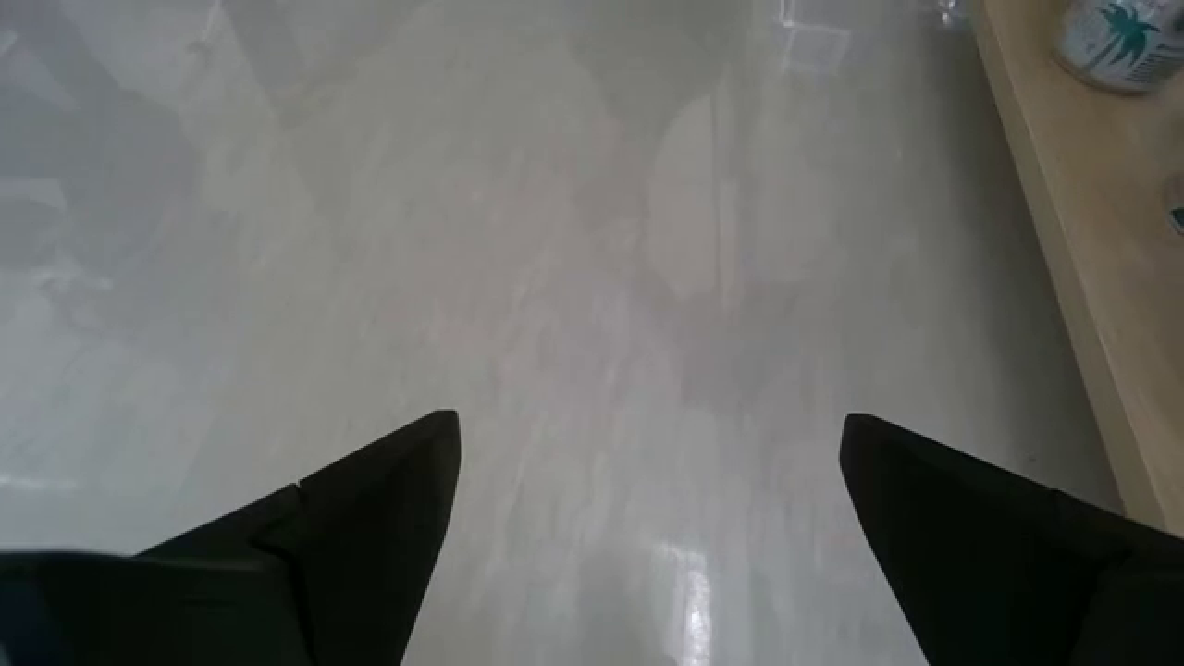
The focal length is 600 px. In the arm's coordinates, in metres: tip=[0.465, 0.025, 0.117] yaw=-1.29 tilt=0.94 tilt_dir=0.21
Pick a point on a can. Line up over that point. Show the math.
Can: pixel (1120, 45)
Going straight down, the gripper lands at: (594, 576)
Offset right in the image: about 0.244 m
Offset up in the image: about 0.230 m
Image right, in the arm's axes = (cos(yaw), sin(yaw)) = (cos(-1.29), sin(-1.29)) = (0.277, -0.961)
Image up, in the arm's axes = (-sin(yaw), cos(yaw)) = (0.961, 0.277)
Move = offset right * image right + offset up * image up = 0.244 * (0.277, -0.961) + 0.230 * (0.961, 0.277) = (0.289, -0.171) m
Goal = tip + move = (0.465, 0.025) + (0.289, -0.171) = (0.754, -0.146) m
Length of the move = sqrt(0.289^2 + (-0.171)^2) = 0.336 m
Lined up before the move (within 0.02 m)? 0.336 >= 0.02, so no
